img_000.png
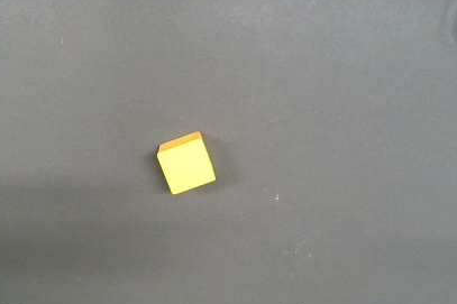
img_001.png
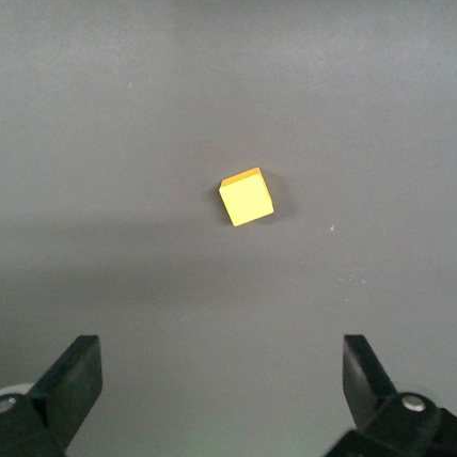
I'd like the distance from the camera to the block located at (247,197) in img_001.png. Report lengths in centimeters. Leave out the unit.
48.0

